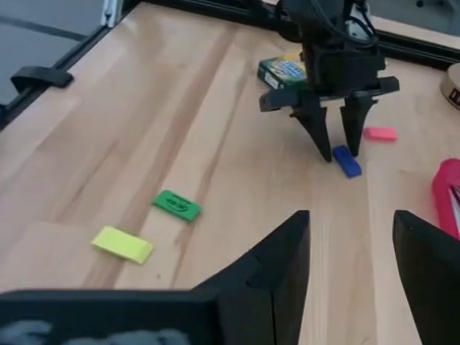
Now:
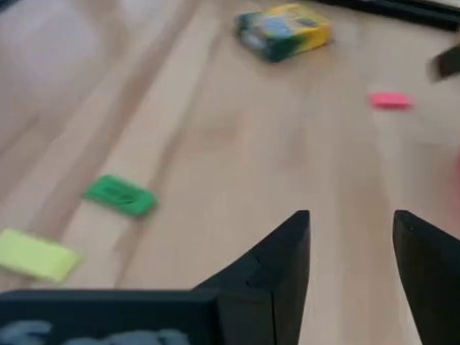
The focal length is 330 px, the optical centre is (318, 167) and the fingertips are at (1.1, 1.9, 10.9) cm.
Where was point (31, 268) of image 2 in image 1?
[124, 253]
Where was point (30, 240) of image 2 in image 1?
[122, 233]
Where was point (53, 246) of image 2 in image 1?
[136, 238]
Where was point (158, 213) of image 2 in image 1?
[204, 219]
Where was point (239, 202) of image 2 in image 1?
[261, 212]
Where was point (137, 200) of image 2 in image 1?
[188, 209]
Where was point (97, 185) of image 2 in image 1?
[160, 197]
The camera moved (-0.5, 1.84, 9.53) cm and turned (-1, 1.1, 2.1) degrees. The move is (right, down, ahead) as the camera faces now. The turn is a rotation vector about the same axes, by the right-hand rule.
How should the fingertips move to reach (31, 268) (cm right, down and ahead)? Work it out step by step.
Match in image 1: (124, 253)
Lens distortion: small
Corrected for the turn = (124, 253) rotated by (1, -1.1, -2.1) degrees = (120, 255)
Disparity in x = 120 − 31 = 89 px
Pixels from centre = 120 − 318 = -198 px
Depth = (focal length × move right − pixels from centre × move ahead) / disparity = (330 × (-0.5) − (-198) × 9.53) / 89 = (-165 − (-1886.94)) / 89 = 1721.94 / 89 = 19.3 cm
Right of the camera ≈ -17.0 cm
Down from the camera ≈ 6.0 cm
Offset = (right, down, depth) − fingertips = (-17.0, 6.0, 19.3) − (1.1, 1.9, 10.9) = (-18.1, 4.1, 8.4) cm
Between the fingers? no
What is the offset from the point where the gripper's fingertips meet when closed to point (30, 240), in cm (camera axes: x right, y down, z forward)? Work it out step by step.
Match in image 1: (122, 233)
Lens distortion: small
Corrected for the turn = (122, 233) rotated by (1, -1.1, -2.1) degrees = (117, 235)
Disparity in x = 117 − 30 = 87 px
Pixels from centre = 117 − 318 = -201 px
Depth = (focal length × move right − pixels from centre × move ahead) / disparity = (330 × (-0.5) − (-201) × 9.53) / 87 = (-165 − (-1915.53)) / 87 = 1750.53 / 87 = 20.1 cm
Right of the camera ≈ -17.7 cm
Down from the camera ≈ 4.6 cm
Offset = (right, down, depth) − fingertips = (-17.7, 4.6, 20.1) − (1.1, 1.9, 10.9) = (-18.8, 2.7, 9.2) cm
Between the fingers? no
